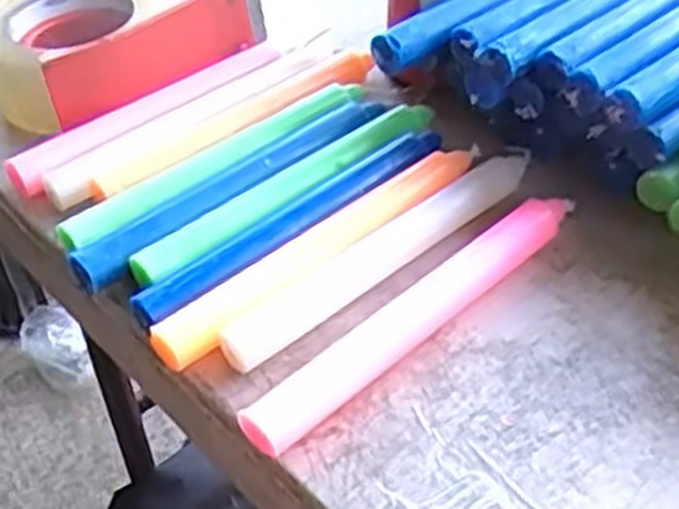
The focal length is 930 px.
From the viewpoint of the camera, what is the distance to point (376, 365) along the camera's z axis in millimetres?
414

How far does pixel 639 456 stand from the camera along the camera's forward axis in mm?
379

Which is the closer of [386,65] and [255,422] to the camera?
[255,422]

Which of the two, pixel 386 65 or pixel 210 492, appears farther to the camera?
pixel 210 492

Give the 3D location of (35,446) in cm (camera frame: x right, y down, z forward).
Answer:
(-41.6, 26.2, 127.7)

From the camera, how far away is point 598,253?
46.9 centimetres

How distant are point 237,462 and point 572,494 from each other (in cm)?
14.4

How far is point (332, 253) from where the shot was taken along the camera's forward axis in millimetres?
453

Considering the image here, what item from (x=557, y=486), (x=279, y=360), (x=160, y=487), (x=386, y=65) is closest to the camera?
(x=557, y=486)

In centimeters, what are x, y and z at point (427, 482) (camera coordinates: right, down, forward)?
(3.6, 9.2, 37.4)

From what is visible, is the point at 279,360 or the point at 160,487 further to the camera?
the point at 160,487

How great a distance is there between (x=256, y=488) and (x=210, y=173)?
175mm

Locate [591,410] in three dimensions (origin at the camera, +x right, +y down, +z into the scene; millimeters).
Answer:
(109, 67, 397)

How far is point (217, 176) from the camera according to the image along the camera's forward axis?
1.614ft

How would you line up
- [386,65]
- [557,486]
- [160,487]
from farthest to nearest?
[160,487] > [386,65] > [557,486]

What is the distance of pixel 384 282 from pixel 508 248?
6.3 centimetres

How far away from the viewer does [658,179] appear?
1.484 ft

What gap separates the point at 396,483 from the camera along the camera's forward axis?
375 mm

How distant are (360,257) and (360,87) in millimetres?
157

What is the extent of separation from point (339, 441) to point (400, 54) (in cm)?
20.8

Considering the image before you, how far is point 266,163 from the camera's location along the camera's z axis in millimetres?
503

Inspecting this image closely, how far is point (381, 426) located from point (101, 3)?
362mm

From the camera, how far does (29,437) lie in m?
1.285
